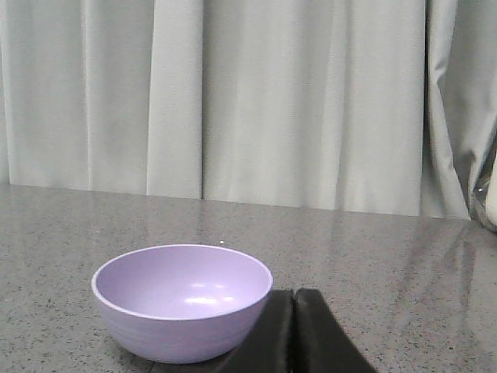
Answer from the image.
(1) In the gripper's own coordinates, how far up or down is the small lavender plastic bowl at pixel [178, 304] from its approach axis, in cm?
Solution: 15.3 centimeters down
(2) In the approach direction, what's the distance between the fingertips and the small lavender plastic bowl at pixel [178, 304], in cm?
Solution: 24.8 centimeters
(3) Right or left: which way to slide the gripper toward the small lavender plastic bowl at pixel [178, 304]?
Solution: Left
